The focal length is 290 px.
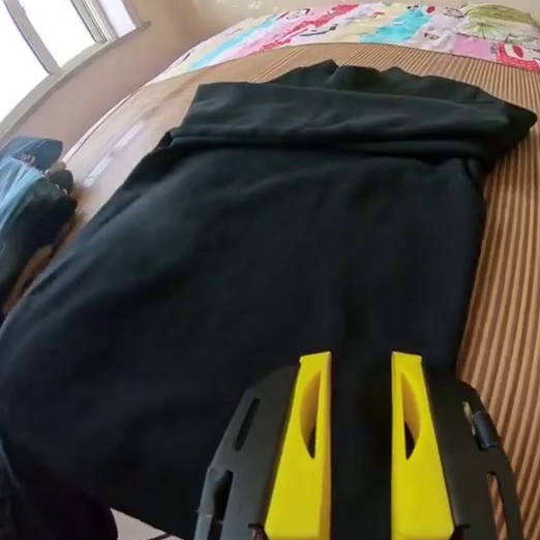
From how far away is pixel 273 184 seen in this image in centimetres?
35.5

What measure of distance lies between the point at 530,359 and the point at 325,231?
224mm

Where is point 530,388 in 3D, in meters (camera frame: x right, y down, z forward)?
(0.201, 0.079, 0.149)

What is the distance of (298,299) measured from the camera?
25.5 cm

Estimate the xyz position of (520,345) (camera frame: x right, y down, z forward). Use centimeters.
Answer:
(20.5, 4.8, 17.3)

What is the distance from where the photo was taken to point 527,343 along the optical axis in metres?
0.170

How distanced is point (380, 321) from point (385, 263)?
57 mm

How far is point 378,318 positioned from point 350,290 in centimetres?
3.5

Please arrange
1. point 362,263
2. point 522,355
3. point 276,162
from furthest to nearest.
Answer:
point 276,162 > point 362,263 > point 522,355

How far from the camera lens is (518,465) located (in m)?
0.120

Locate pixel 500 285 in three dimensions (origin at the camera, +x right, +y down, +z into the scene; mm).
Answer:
(203, -1, 209)

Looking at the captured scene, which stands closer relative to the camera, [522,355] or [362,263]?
[522,355]

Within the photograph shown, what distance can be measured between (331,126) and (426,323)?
0.949ft

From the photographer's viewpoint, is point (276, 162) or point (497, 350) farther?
point (276, 162)

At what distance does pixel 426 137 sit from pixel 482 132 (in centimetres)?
6.6

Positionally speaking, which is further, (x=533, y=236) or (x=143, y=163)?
(x=143, y=163)

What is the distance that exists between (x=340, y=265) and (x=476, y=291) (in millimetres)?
126

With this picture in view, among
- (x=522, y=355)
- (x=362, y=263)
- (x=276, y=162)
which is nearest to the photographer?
(x=522, y=355)

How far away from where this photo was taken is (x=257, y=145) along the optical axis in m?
0.418

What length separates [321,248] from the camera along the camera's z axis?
0.280 meters

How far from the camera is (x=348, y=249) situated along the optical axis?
269 mm

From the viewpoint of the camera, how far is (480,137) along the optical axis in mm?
275

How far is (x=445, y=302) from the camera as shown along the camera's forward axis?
20.9cm
